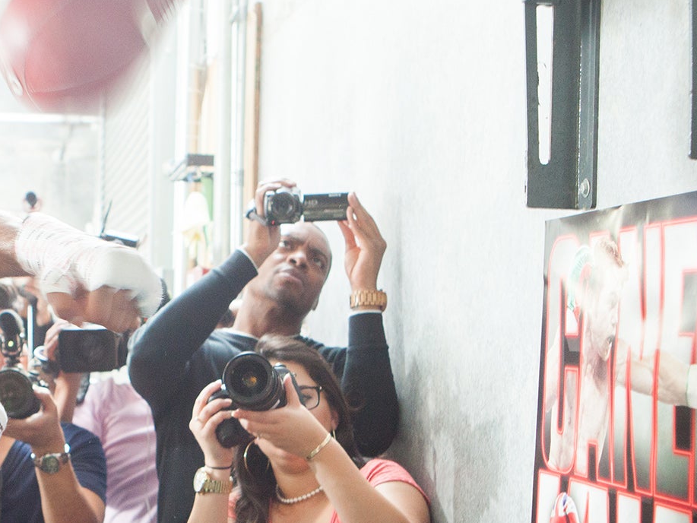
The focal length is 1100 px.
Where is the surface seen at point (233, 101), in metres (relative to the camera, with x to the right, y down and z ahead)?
(-0.45, -0.61, 4.29)

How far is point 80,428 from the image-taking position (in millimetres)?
2717

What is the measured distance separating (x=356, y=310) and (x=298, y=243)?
0.40 m

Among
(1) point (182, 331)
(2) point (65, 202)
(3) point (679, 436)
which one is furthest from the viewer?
(2) point (65, 202)

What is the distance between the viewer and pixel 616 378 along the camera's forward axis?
1481 mm

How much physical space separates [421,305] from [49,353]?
0.83 meters

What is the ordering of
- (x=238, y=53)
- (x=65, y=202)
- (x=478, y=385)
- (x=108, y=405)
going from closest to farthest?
(x=478, y=385) < (x=108, y=405) < (x=238, y=53) < (x=65, y=202)

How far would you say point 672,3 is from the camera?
145 cm

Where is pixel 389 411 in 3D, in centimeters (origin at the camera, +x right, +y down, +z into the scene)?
(9, 32, 236)

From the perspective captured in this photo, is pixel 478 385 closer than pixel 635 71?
No

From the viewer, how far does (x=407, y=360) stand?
240 cm

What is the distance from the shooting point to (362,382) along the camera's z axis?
2.35 metres

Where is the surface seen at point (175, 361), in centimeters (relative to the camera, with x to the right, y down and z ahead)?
(-38, 22, 241)

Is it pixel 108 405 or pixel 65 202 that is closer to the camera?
pixel 108 405

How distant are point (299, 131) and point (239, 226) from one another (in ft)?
2.35

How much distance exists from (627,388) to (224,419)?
85 cm

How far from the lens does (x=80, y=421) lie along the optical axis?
2997 mm

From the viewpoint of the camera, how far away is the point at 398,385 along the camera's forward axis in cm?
247

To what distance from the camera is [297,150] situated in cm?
350

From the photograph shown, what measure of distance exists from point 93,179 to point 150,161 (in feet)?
14.8

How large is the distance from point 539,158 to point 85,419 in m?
1.80

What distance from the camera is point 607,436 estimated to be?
1.50 metres

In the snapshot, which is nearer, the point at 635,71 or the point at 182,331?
the point at 635,71
